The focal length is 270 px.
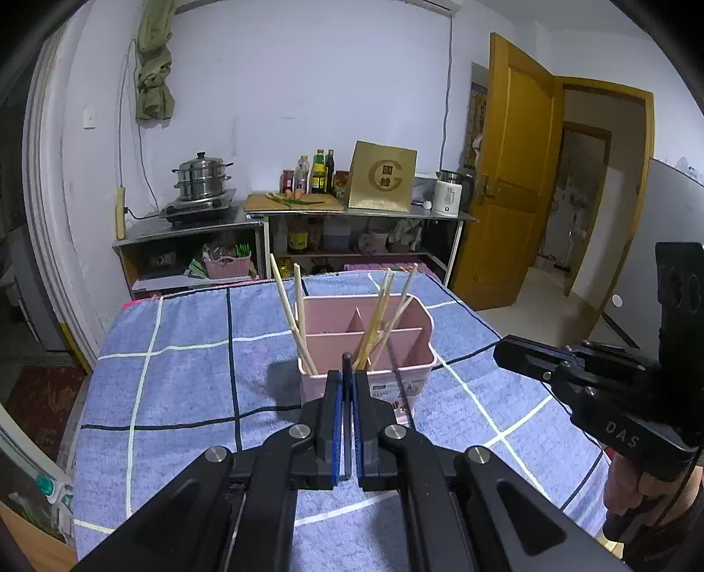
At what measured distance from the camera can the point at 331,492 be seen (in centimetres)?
24.6

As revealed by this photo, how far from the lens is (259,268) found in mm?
1199

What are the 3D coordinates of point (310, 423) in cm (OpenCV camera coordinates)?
(-1.3, 4.0, 8.7)

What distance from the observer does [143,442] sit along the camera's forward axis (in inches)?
9.58

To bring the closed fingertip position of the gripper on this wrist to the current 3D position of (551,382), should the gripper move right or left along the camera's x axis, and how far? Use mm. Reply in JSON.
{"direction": "right", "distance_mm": 113}

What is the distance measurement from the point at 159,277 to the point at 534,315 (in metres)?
2.691

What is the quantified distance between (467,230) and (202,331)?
1.469 meters

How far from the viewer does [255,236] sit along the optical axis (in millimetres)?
1090

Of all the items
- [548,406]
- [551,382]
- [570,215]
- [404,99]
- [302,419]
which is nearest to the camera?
[302,419]

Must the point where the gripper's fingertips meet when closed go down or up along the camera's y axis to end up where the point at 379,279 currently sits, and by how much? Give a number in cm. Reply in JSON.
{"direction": "up", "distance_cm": 10.4}

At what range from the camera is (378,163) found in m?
1.057

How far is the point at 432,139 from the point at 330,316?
167.3cm

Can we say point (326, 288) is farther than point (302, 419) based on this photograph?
Yes

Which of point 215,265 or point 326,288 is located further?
point 215,265

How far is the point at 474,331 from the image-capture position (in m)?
0.504

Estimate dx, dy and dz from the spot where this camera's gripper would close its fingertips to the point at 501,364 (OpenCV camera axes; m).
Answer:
(0.096, 0.001, 0.017)

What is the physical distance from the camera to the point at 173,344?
0.399 m

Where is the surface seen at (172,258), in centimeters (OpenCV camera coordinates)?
(-86.8, -24.3, 111.0)

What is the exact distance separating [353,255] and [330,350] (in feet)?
4.337

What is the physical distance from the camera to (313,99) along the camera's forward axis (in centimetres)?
117.0

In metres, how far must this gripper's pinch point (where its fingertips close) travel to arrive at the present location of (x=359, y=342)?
0.168

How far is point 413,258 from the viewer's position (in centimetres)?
171.5

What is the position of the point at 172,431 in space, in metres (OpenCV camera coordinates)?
(-0.229, 0.161, 0.270)

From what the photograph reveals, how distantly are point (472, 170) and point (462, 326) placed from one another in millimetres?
1598

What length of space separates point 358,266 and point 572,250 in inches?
141.57

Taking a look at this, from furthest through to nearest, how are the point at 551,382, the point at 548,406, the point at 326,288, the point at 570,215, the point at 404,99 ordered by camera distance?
the point at 570,215 > the point at 404,99 > the point at 326,288 > the point at 548,406 > the point at 551,382

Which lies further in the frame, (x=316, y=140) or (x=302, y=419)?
(x=316, y=140)
